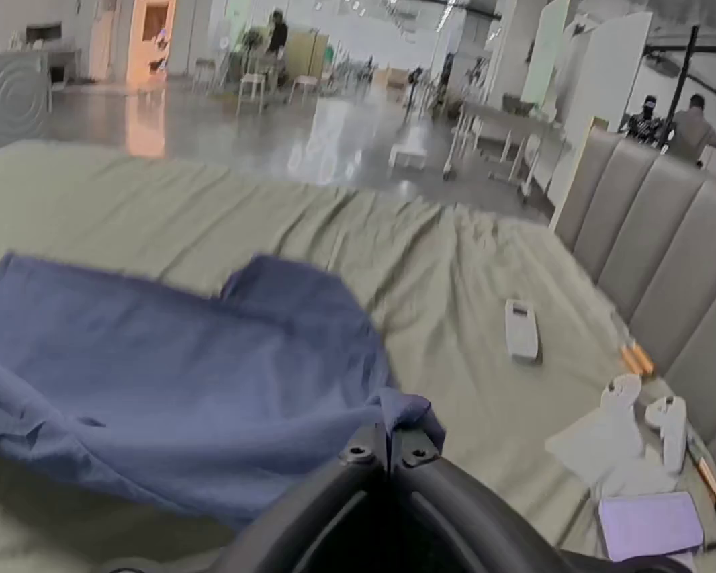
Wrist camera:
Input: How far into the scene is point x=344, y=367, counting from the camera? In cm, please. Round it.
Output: 46 centimetres
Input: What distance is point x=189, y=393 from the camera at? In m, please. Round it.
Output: 0.39 metres
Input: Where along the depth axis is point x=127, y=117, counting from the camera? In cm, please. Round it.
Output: 369 centimetres
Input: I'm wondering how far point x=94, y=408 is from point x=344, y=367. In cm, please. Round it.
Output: 30 centimetres
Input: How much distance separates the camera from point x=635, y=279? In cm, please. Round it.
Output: 63 centimetres
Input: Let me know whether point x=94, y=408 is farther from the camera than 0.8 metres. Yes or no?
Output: no
